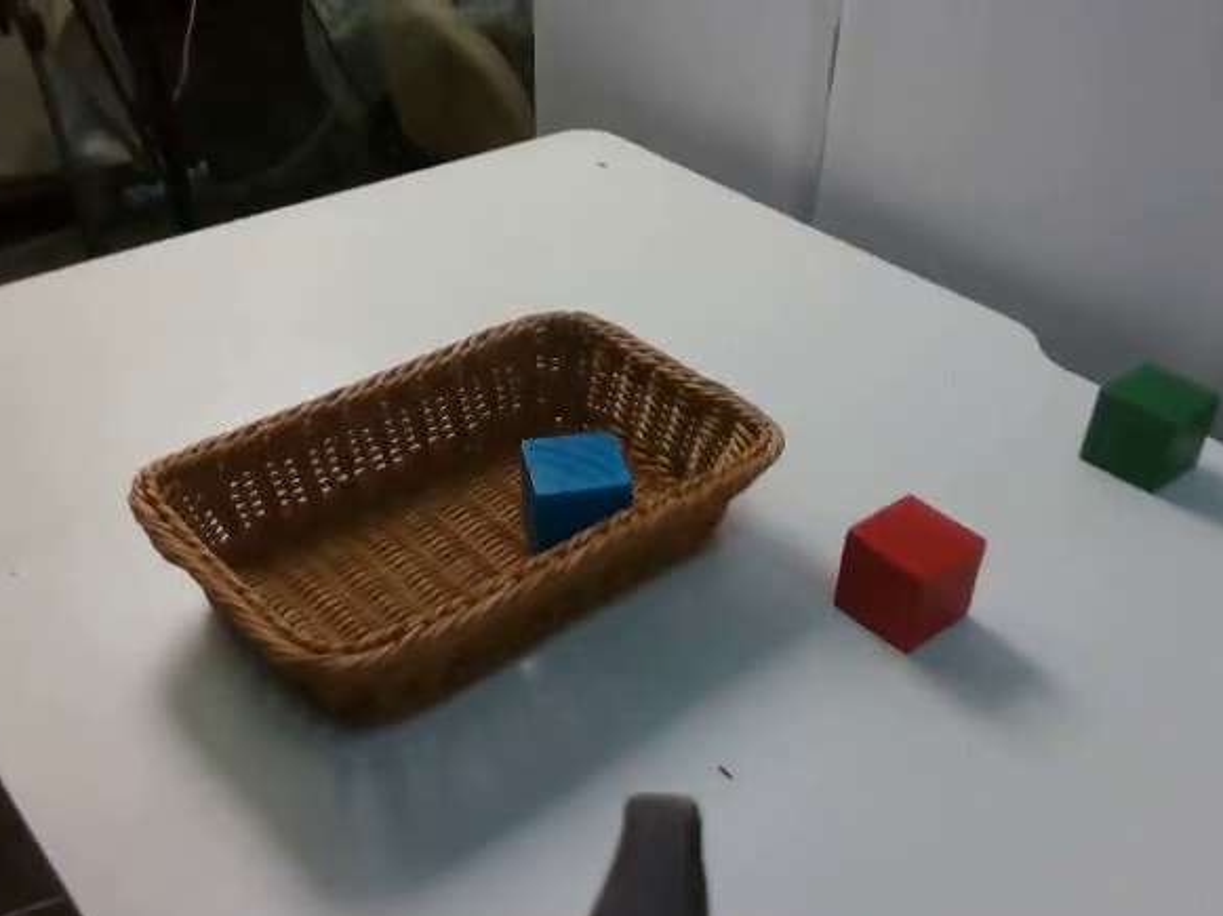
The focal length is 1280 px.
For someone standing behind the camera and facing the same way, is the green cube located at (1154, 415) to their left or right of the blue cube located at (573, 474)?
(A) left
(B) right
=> B
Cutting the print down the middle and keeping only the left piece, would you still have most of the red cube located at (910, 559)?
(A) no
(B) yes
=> A
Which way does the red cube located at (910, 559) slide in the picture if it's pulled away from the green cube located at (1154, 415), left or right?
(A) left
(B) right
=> A
